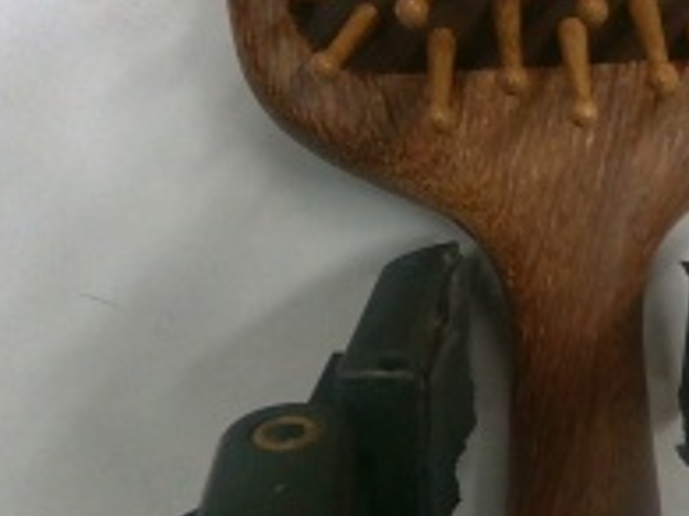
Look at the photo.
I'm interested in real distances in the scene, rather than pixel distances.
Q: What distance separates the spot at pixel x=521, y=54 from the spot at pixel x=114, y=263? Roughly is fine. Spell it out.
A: Sixty-nine millimetres.
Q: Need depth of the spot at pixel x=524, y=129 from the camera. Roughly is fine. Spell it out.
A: Eighty-one millimetres.
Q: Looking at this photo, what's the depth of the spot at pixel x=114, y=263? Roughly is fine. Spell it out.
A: One hundred eighteen millimetres.
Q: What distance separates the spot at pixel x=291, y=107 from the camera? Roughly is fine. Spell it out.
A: Eighty-six millimetres.
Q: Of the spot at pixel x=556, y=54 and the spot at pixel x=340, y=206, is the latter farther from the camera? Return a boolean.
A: True
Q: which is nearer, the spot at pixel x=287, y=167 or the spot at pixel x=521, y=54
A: The spot at pixel x=521, y=54.
